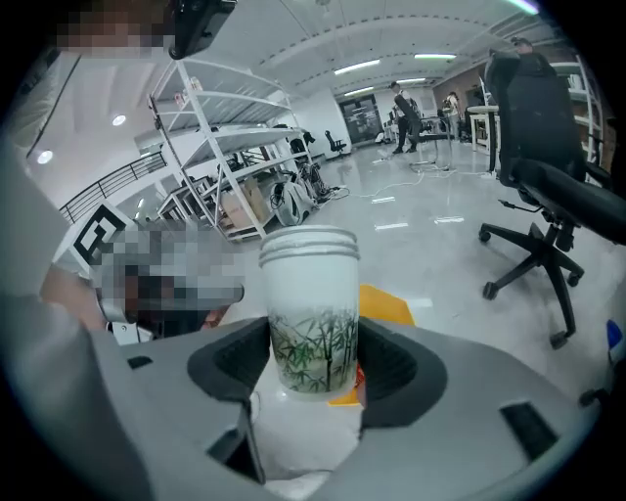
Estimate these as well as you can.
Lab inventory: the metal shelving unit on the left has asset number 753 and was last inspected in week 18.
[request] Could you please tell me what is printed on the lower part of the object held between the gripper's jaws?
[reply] Green bamboo leaves and stalks
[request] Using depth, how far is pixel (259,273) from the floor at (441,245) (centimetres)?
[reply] Approx. 113.8cm.
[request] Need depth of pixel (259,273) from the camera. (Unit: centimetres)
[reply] Approx. 101.4cm.
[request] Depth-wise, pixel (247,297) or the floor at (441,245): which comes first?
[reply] The floor at (441,245).
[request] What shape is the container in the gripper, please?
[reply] Roughly cylindrical, like a cup
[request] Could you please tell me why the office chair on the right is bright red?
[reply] It isn't red; it's black.
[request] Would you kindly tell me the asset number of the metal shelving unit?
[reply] The metal shelving unit's asset number is 753.
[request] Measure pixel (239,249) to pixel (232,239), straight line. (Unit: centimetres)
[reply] Approx. 14.3cm.
